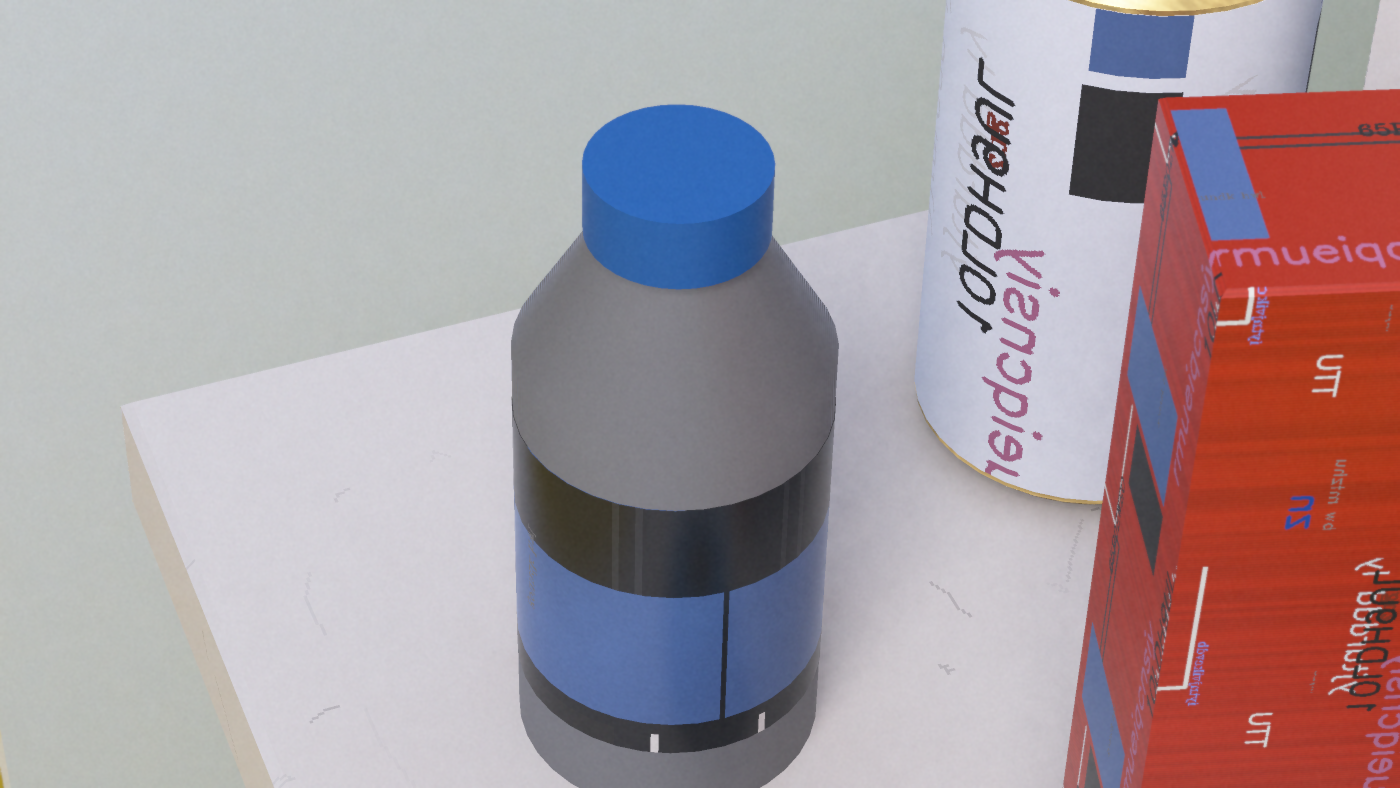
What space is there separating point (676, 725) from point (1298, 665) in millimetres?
147

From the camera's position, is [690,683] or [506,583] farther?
[506,583]

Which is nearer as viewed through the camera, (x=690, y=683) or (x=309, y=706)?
(x=690, y=683)

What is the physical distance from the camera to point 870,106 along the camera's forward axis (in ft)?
3.30

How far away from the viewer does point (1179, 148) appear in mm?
422

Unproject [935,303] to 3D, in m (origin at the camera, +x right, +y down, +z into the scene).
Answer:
(0.044, -0.017, 0.630)

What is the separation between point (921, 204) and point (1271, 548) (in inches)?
24.22

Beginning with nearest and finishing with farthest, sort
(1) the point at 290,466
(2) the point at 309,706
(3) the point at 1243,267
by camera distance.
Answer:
(3) the point at 1243,267
(2) the point at 309,706
(1) the point at 290,466

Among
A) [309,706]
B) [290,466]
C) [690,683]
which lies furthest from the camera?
[290,466]

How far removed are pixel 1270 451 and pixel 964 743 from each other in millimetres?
184

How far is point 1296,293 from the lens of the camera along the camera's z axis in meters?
0.40

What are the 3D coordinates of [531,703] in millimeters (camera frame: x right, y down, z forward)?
(-29, 54, 584)

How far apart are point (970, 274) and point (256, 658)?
148mm

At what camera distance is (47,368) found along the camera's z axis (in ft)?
3.12

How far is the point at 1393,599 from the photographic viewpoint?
440mm

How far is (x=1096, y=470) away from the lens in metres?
0.63

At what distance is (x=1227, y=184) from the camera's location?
41.7 centimetres

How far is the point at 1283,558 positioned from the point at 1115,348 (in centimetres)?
17.7

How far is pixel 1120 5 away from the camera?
0.56 metres

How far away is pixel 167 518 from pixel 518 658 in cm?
8.4

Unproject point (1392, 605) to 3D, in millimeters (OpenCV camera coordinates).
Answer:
(91, 28, 440)

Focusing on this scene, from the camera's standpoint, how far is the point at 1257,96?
1.412 feet
